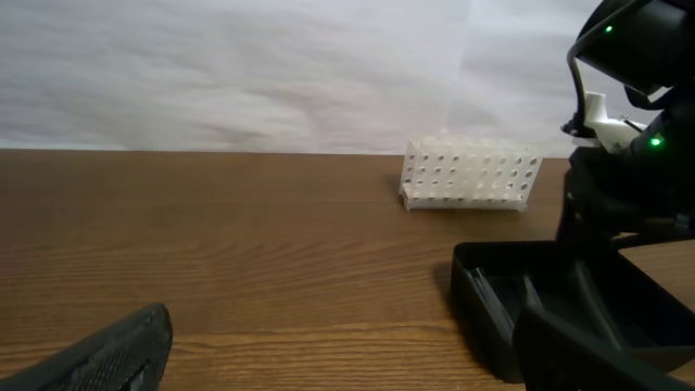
Q: Is the white rack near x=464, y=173 less than 30 centimetres away from the gripper tips or not? Write 1 for yes and 0 for no.
A: 0
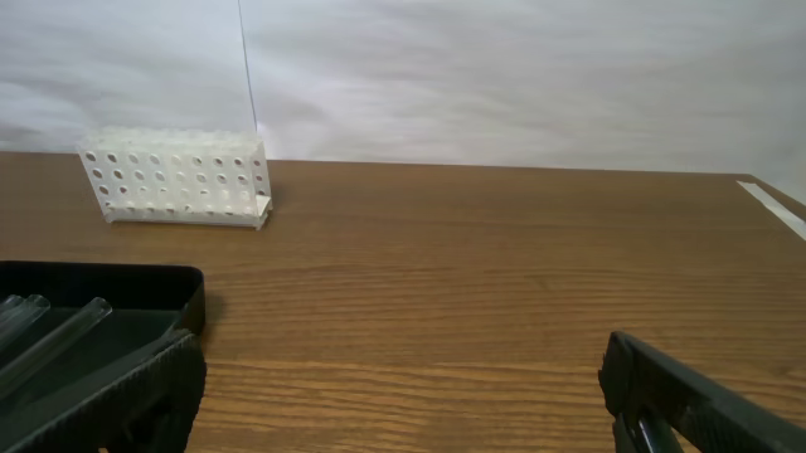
Q: Is the test tube near x=57, y=341 less than 20 centimetres away from the gripper tips or not? Write 1 for yes and 0 for no.
A: 0
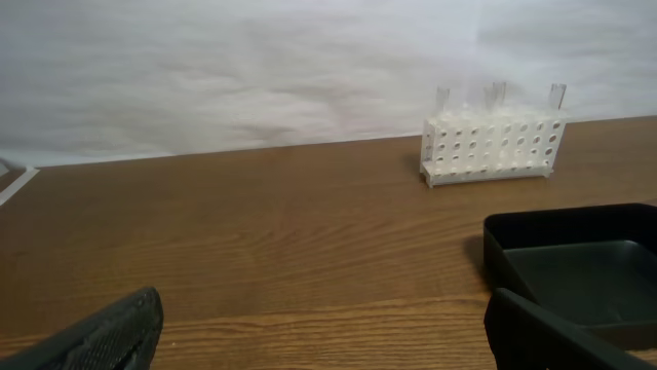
Q: Is the tray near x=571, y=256 less than 20 centimetres away from the gripper tips or not? Write 1 for yes and 0 for no.
A: 0
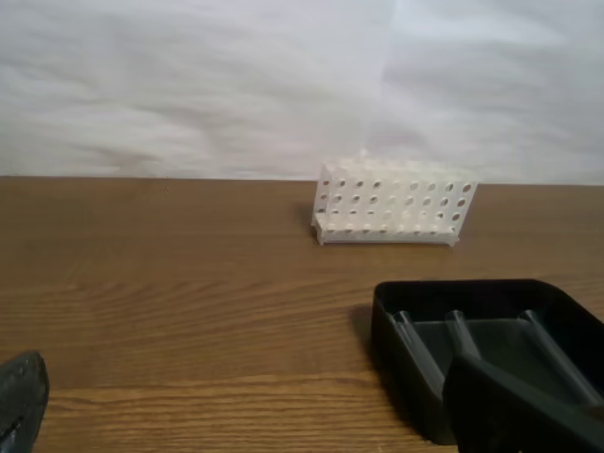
Q: Is the test tube near x=580, y=384 less than 20 centimetres away from the gripper tips or not? Write 1 for yes and 0 for no.
A: 0
